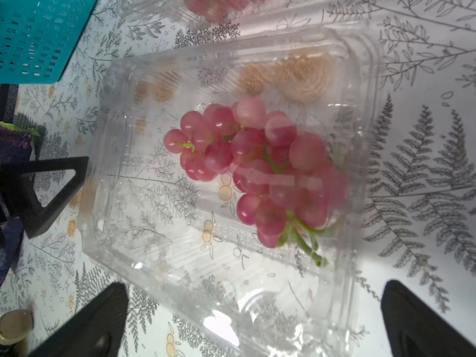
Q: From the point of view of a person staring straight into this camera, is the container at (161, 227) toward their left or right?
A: right
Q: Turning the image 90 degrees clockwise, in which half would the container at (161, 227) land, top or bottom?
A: top
